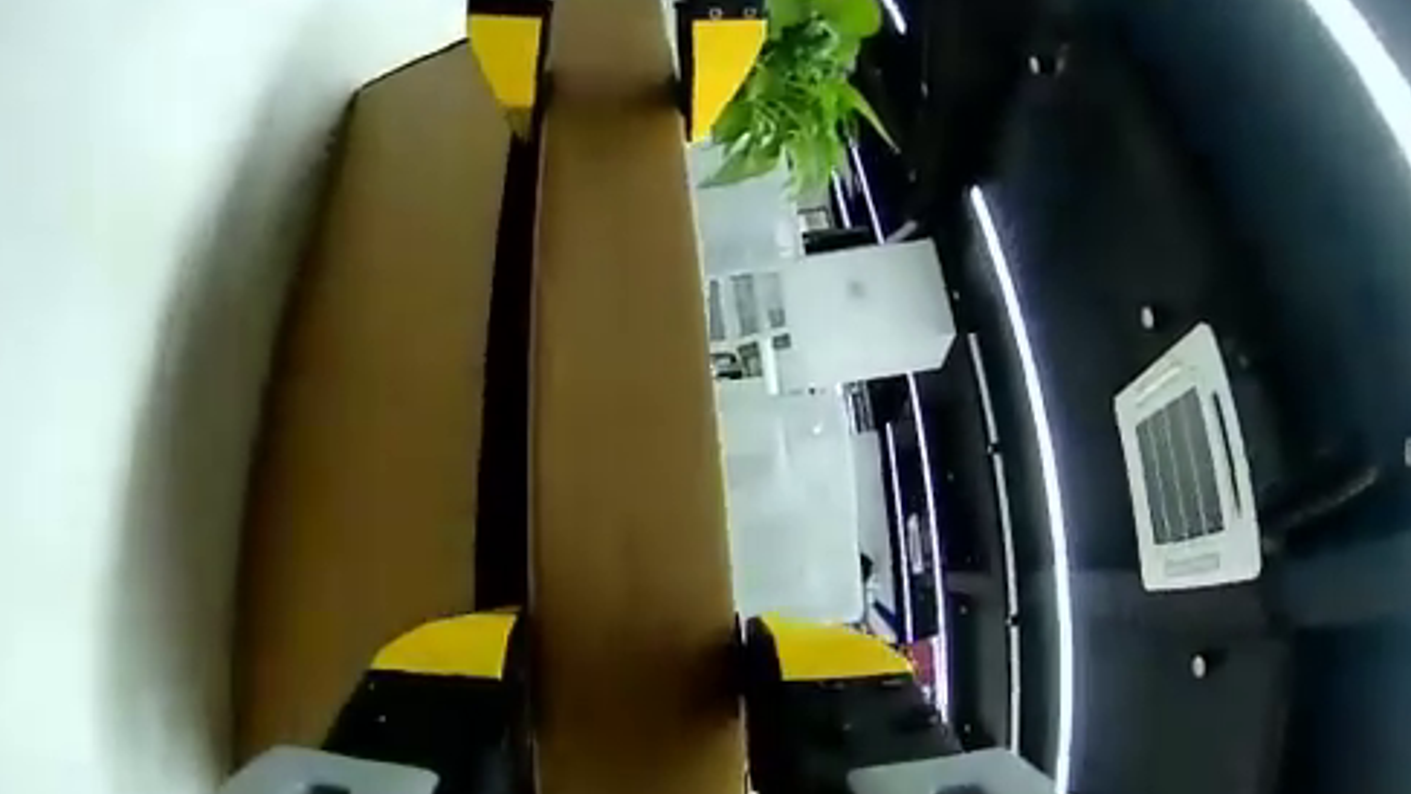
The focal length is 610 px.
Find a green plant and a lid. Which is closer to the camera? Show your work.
Green plant: pixel (795, 73), depth: about 62.5 cm
Lid: pixel (627, 476), depth: about 12.2 cm
Compare the depths: 12.2 < 62.5
Closer to the camera: lid
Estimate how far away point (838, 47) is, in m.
0.617
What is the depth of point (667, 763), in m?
0.092
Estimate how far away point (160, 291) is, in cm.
14.3
